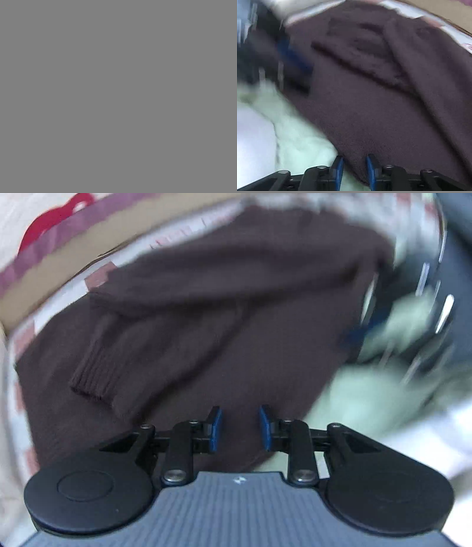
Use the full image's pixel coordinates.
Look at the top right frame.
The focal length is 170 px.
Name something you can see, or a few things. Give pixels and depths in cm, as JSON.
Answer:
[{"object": "pale green cloth", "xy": [300, 136], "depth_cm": 17.2}]

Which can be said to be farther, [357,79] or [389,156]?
[357,79]

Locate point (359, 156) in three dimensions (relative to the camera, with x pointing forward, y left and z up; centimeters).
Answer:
(13.4, -0.4, -4.8)

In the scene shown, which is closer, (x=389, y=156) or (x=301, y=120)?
(x=389, y=156)

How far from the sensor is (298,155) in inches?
6.27

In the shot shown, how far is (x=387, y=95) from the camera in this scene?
0.18 m

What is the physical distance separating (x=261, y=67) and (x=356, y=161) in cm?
10.9

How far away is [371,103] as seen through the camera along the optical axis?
17.6 centimetres

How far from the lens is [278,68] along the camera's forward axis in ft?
0.45

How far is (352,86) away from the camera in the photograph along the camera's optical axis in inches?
7.61

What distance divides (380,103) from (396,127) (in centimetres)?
3.1

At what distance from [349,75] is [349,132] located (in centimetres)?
7.8

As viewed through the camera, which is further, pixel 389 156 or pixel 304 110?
pixel 304 110

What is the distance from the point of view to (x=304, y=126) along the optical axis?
0.18 m

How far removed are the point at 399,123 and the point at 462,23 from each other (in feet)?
1.40

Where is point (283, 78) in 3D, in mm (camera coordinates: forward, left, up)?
(148, 62, 17)

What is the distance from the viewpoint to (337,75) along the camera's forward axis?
0.20m

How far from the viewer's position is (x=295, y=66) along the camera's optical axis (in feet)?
0.53
